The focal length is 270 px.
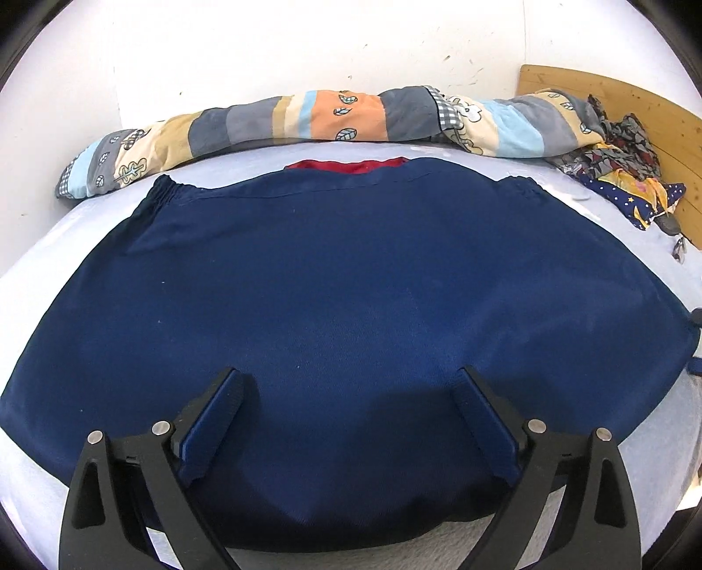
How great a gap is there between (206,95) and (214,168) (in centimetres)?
74.8

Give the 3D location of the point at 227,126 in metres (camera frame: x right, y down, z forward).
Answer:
(-0.288, -0.396, 0.501)

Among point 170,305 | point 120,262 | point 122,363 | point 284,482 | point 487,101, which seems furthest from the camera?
point 487,101

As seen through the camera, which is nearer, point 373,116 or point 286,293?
point 286,293

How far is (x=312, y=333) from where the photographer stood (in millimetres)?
133

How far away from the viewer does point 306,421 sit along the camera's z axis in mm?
103

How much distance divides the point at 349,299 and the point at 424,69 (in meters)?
1.230

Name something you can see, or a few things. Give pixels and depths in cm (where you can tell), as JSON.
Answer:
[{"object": "wooden headboard", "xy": [636, 100]}, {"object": "rolled patchwork quilt", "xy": [307, 119], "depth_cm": 51.5}, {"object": "light blue bed sheet", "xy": [52, 245]}, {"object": "large navy blue garment", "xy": [333, 315], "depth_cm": 14.0}]

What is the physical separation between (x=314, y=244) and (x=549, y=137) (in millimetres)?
703

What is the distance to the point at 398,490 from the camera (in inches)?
3.21

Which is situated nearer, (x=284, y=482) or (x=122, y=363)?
(x=284, y=482)

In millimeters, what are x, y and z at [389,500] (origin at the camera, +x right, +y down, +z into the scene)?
(15, 77, 79)

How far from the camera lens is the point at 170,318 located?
0.138 meters

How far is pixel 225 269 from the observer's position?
0.543 feet

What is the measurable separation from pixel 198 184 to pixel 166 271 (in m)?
0.313

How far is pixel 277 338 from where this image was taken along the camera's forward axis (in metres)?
0.131

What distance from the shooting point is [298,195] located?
227 mm

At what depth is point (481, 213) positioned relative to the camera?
0.198 m
